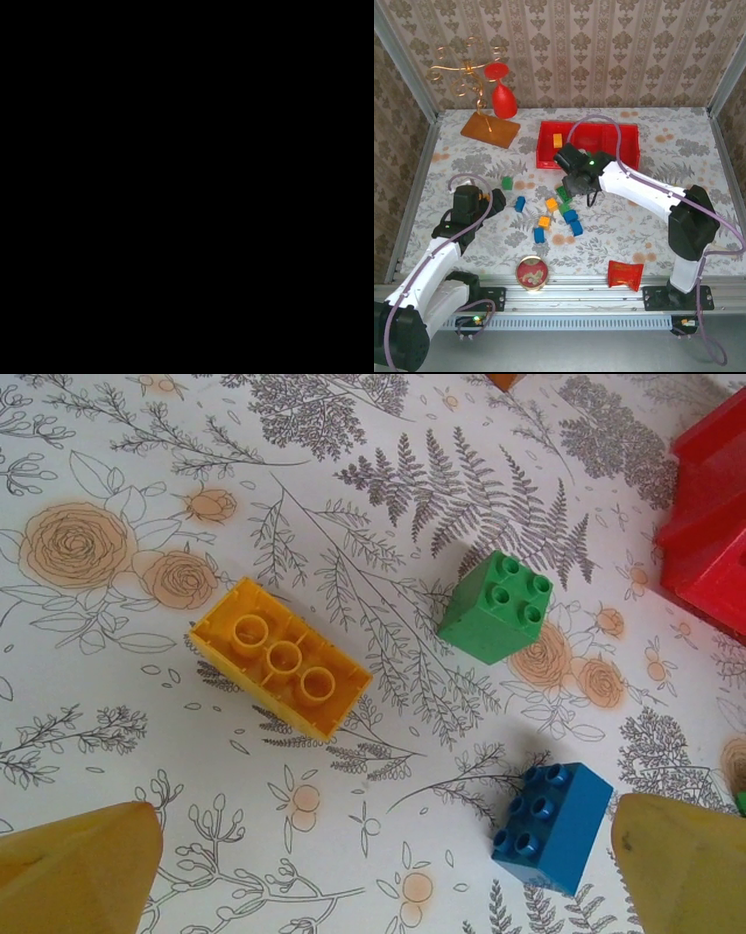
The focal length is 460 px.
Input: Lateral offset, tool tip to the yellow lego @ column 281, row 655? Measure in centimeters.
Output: left by 4 cm
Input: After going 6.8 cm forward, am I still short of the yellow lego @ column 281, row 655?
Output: yes
